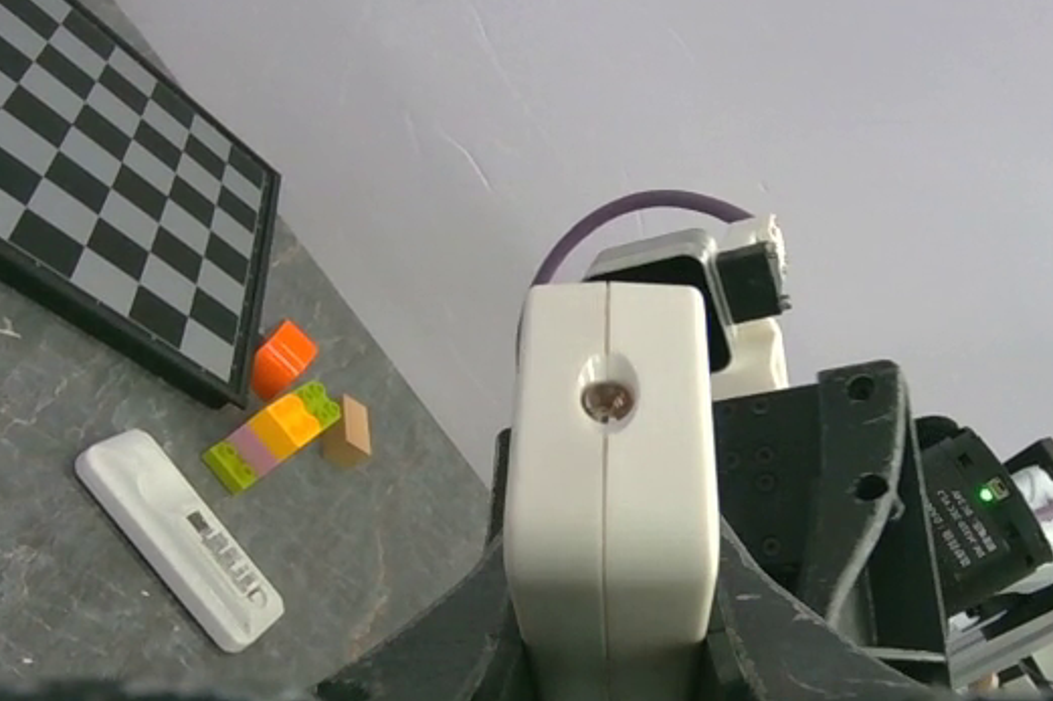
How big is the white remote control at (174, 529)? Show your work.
Physical span ~ 12.9 cm
Opposite edges: (104, 443), (260, 634)
Span in pixels = sqrt((260 - 104)**2 + (634 - 443)**2) = 247 px
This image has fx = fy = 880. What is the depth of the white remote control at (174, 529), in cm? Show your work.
Depth = focal length * physical span / span in pixels = 880 * 12.9 / 247 = 46.0 cm
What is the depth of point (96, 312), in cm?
49.6
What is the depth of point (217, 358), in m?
0.566
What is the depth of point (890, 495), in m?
0.206
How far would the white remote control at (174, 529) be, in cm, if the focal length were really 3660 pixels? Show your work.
Depth = focal length * physical span / span in pixels = 3660 * 12.9 / 247 = 191.1 cm
